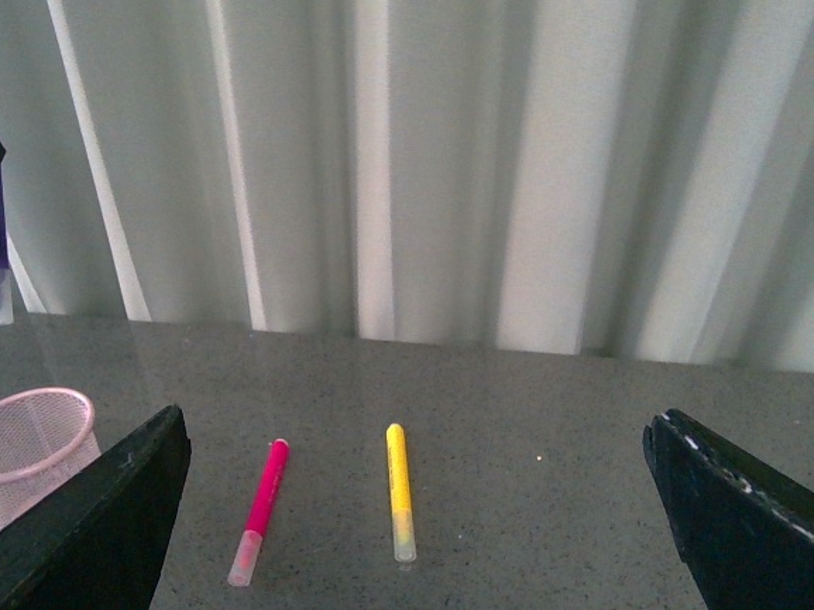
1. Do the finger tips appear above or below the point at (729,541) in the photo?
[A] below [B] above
B
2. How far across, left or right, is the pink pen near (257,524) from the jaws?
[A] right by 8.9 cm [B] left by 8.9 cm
B
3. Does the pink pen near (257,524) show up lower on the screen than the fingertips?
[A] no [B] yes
B
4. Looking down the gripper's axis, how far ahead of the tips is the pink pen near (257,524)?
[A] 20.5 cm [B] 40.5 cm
A
